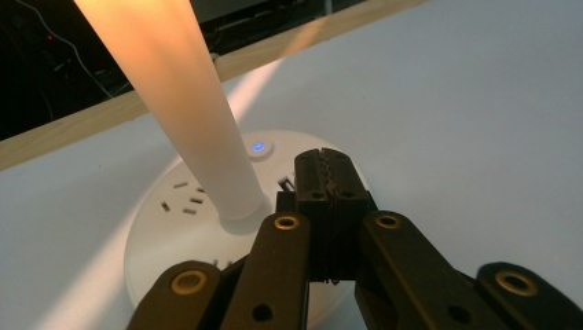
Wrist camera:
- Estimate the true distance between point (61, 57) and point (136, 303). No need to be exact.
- 1691 mm
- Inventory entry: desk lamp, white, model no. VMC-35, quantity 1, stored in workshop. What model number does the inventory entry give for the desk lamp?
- The model number given is VMC-35.
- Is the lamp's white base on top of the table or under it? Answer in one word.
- On
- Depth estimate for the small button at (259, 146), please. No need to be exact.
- 166 mm
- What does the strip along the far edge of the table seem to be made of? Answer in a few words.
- Light-coloured wood
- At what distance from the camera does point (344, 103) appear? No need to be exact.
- 228 mm
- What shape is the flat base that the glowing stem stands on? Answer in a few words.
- Round, like a disc
